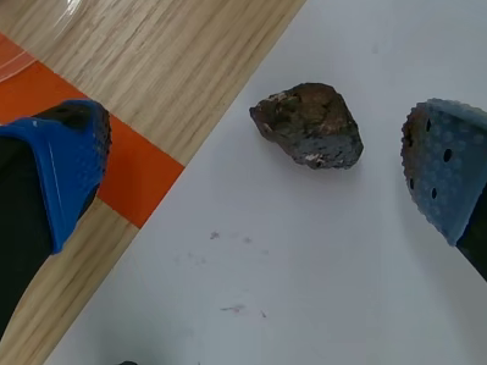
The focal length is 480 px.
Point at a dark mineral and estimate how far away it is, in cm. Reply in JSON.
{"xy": [309, 119], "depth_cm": 11.1}
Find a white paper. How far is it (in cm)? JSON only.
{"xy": [278, 282], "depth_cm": 12.3}
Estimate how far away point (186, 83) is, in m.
0.13
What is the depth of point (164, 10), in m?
0.14
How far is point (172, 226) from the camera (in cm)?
12.5
